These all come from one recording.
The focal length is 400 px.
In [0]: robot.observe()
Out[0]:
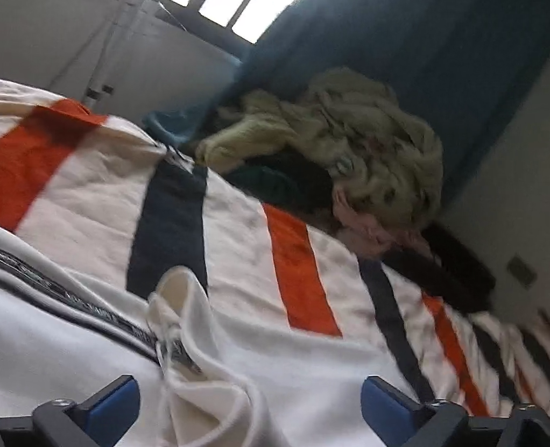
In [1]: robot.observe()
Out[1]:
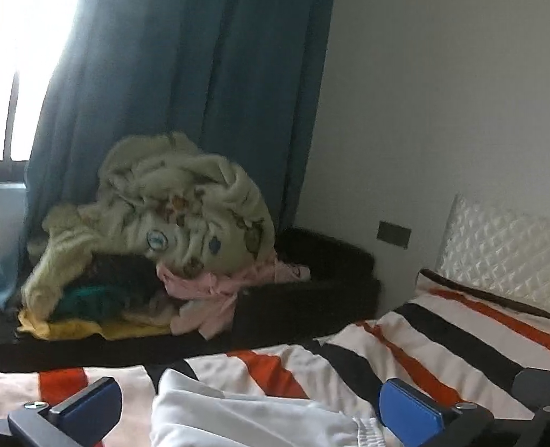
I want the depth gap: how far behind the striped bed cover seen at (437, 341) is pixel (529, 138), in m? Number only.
0.19
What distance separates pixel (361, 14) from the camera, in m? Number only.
1.87
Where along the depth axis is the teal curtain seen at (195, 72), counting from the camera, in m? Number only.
1.76
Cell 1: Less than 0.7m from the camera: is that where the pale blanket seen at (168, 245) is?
no
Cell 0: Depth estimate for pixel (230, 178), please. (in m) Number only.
1.34
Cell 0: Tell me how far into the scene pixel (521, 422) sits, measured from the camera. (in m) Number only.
0.08
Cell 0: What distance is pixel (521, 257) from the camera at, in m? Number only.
1.67
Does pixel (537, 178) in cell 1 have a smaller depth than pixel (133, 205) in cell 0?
no
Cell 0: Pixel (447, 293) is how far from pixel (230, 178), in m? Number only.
0.90
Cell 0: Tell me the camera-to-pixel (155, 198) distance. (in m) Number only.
0.51
